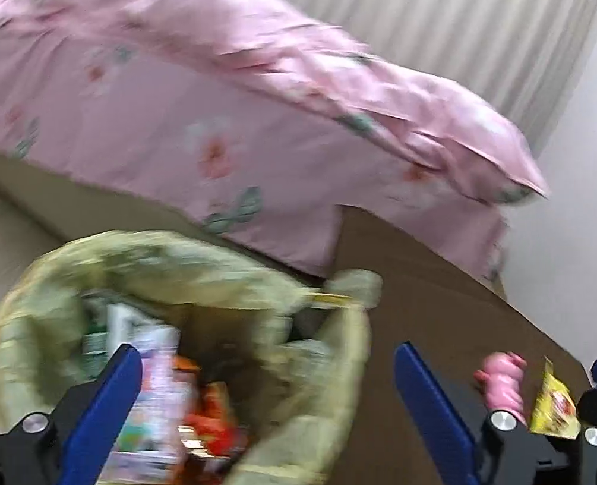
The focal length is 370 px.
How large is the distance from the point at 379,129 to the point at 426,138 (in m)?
0.07

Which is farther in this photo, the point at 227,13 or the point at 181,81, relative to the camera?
the point at 181,81

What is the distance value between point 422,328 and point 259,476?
0.21m

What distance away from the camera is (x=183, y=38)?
0.48 meters

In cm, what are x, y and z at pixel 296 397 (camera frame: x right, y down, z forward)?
(0.0, 10.7, 23.7)

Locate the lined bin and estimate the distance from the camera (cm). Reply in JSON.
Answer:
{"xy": [175, 399], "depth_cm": 21.6}

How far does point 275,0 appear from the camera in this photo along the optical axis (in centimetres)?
57.5

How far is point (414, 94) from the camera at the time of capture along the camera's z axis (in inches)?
19.45

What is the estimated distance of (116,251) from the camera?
0.25 metres

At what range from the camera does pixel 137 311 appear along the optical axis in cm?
25.1

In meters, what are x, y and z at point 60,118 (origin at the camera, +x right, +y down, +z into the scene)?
(-0.507, -0.276, 0.633)

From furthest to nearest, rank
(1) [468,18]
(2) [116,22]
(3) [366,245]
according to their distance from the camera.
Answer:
(1) [468,18]
(2) [116,22]
(3) [366,245]

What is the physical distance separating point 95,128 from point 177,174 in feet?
0.70

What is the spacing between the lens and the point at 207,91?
539mm

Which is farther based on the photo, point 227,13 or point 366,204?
point 366,204

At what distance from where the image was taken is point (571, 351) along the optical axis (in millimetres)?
983

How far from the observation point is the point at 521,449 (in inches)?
2.39

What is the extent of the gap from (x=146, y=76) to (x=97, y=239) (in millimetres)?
436
